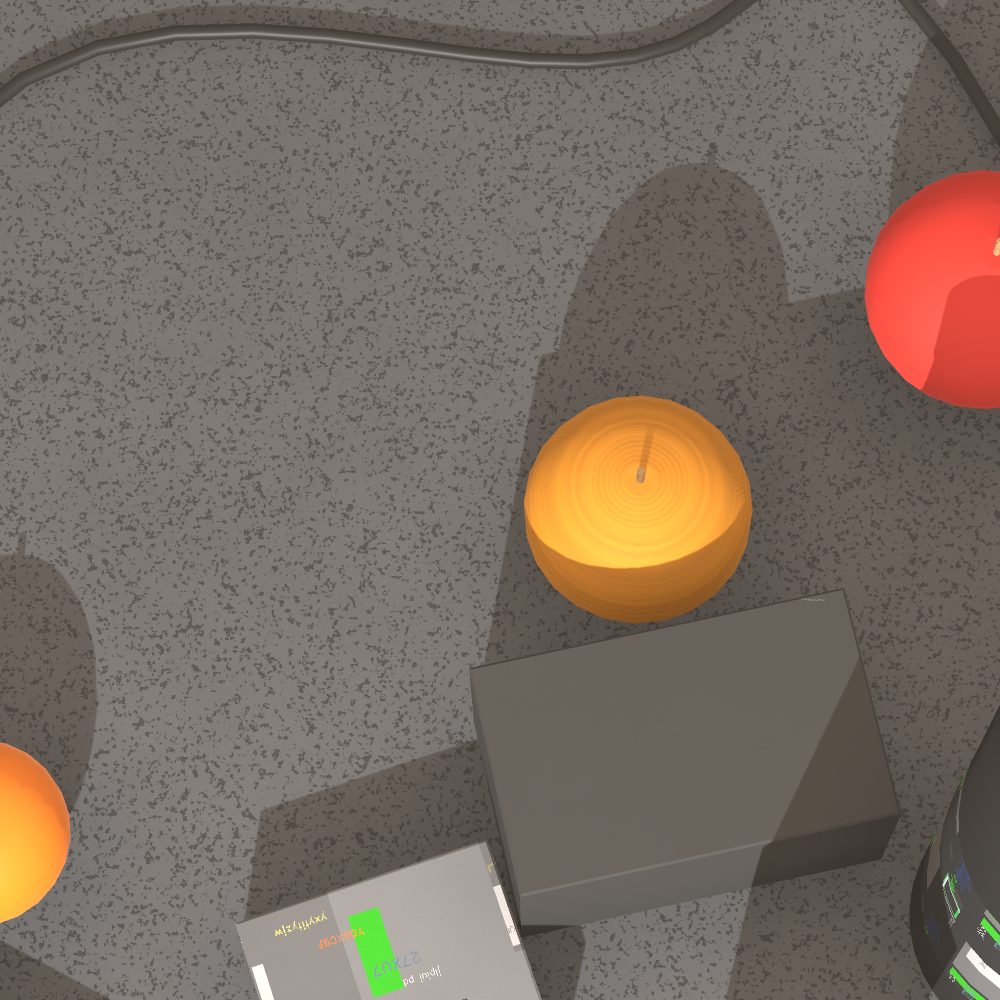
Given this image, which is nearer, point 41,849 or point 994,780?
point 994,780

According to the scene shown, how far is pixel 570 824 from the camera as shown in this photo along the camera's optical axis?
1.159 metres

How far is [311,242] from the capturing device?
1295mm

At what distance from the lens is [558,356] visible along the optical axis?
4.206 feet

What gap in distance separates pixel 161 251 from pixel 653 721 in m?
0.259

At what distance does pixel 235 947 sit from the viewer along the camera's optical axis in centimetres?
122.6

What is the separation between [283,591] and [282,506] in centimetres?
3.0

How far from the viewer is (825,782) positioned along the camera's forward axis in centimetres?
116.2

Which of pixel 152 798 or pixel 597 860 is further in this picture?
pixel 152 798

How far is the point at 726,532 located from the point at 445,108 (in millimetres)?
201

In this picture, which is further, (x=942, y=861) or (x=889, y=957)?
(x=889, y=957)

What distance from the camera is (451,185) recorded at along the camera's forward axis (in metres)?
1.300

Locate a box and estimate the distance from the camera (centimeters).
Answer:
(683, 762), 116.4 centimeters

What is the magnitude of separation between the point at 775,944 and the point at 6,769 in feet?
0.840

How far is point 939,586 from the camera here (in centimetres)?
125.7

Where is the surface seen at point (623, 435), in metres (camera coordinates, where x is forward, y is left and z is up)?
(1.204, -0.040, 0.021)

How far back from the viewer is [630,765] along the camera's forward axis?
1.164 meters

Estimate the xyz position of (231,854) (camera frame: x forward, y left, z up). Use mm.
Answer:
(1235, 89, -117)
